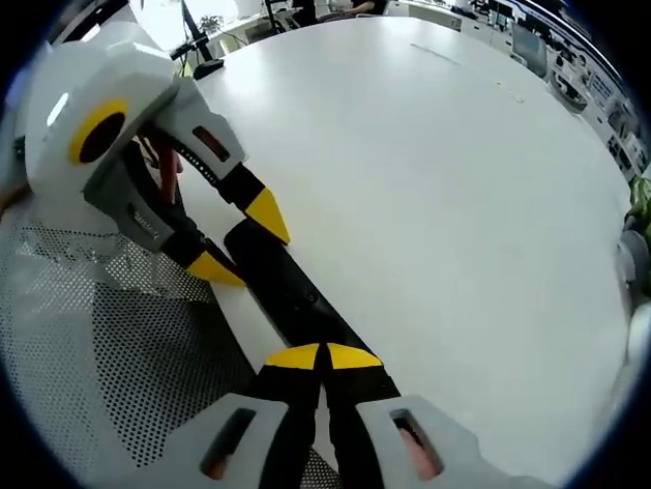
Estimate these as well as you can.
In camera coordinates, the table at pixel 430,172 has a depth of 0.175 m.
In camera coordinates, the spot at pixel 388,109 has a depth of 0.217 m.
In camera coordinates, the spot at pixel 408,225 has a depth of 0.159 m.
